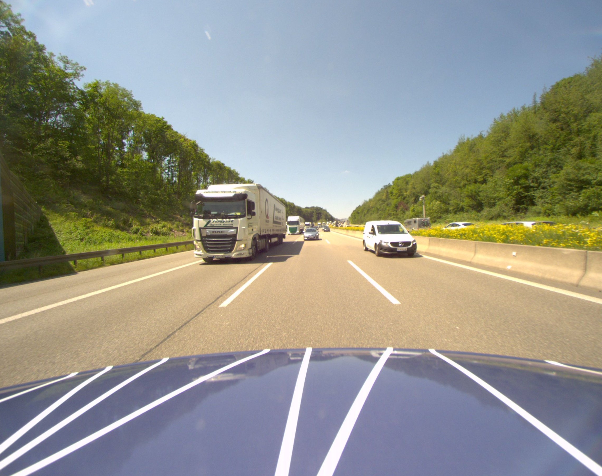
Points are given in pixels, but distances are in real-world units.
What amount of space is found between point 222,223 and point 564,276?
11078 millimetres

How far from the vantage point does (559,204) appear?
87.9ft

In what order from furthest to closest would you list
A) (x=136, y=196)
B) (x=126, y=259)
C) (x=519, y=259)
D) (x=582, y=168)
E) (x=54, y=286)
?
(x=136, y=196)
(x=582, y=168)
(x=126, y=259)
(x=54, y=286)
(x=519, y=259)

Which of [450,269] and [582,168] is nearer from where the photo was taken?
[450,269]

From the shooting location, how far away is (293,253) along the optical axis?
15.2 m

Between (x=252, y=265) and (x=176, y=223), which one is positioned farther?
(x=176, y=223)

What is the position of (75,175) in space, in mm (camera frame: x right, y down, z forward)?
(-33520, -9317, 36479)

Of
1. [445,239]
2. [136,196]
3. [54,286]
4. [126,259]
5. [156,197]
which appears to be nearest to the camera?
[54,286]

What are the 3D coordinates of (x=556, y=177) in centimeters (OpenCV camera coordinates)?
(3405, -799, 3033)

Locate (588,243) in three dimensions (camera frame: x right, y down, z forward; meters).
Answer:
(7.28, 0.15, 5.78)

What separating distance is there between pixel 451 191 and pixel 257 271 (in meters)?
70.3

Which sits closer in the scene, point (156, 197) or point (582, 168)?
point (582, 168)

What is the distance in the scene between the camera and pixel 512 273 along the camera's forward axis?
6686 millimetres

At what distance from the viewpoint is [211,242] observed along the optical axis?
10.7 metres

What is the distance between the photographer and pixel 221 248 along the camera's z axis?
35.0 feet

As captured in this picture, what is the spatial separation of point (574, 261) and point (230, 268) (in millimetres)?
10706

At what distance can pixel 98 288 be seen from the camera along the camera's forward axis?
7605 millimetres

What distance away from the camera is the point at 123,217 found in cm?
3078

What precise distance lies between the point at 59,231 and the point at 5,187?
13987mm

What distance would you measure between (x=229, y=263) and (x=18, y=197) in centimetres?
1269

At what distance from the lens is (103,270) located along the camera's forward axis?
11.2 m

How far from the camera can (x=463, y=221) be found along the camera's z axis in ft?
166

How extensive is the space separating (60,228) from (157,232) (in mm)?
9667
